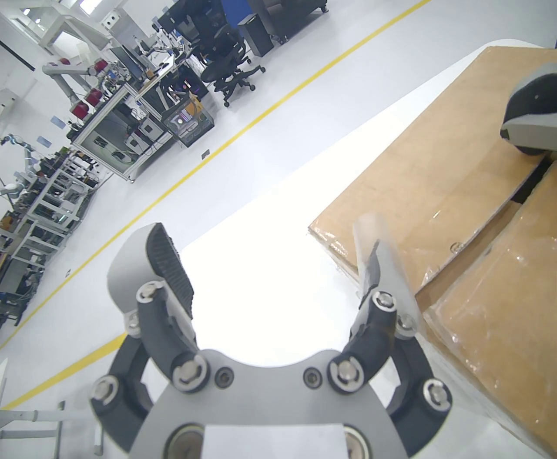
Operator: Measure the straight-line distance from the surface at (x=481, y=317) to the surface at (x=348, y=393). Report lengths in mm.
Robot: 116 mm.
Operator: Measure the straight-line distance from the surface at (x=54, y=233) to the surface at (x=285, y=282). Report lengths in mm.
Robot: 5372 mm.
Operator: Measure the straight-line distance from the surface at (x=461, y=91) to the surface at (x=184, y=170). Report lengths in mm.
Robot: 2501 mm.
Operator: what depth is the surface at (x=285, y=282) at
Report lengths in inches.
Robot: 15.6 in.
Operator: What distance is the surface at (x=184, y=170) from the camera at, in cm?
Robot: 233.9 cm.
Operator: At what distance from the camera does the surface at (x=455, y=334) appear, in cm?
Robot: 11.2 cm.
